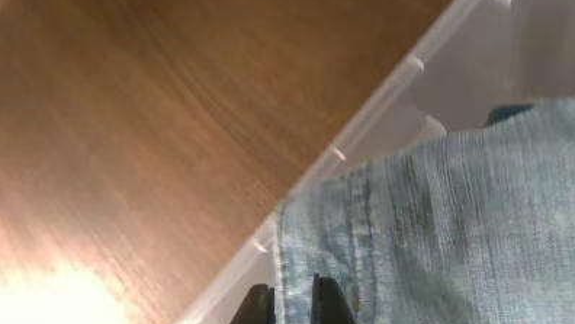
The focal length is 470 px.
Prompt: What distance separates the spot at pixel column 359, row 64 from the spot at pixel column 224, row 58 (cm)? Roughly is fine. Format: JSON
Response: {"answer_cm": 13}

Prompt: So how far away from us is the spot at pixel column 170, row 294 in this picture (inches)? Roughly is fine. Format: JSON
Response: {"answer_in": 14}

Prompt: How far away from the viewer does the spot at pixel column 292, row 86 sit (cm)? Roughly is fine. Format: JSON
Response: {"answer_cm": 38}

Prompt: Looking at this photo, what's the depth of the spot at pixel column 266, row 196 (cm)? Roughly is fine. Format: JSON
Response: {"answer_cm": 36}

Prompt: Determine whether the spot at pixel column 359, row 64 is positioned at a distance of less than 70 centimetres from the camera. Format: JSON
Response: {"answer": true}

